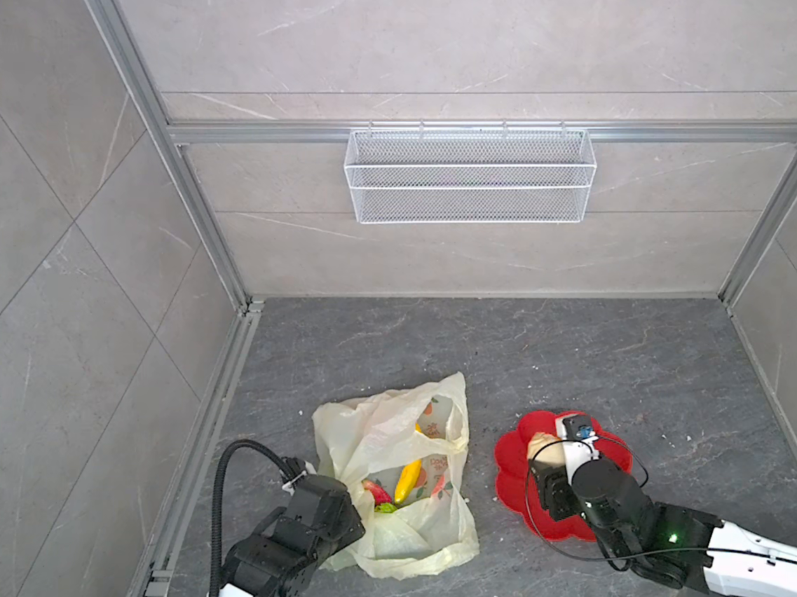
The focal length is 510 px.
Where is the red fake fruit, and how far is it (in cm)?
(380, 496), 89.1 cm
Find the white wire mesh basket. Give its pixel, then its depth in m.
(389, 183), 0.952 m
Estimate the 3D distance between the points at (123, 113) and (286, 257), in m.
0.402
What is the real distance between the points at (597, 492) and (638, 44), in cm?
71.3
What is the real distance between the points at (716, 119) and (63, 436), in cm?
117.9
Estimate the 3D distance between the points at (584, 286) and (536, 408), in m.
0.366
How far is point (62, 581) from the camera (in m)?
0.752
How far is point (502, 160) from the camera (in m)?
0.935
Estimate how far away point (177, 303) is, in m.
1.006
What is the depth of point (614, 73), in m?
0.866
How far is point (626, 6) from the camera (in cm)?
78.9
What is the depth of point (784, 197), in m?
1.026
